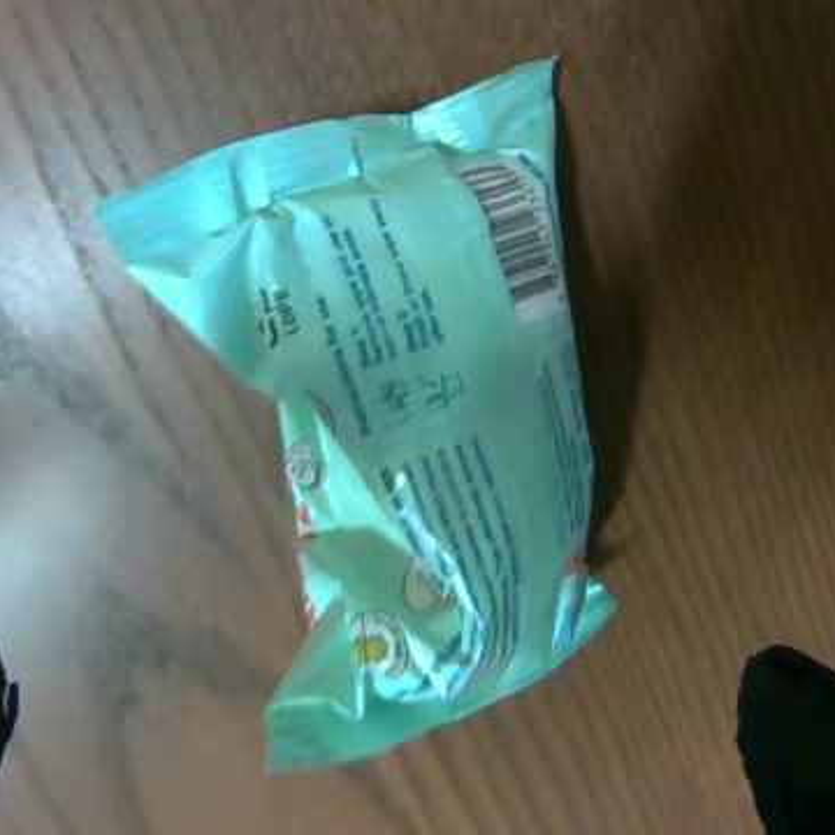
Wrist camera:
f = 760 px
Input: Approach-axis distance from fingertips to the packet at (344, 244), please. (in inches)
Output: 1.8
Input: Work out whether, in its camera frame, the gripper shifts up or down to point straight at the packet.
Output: up
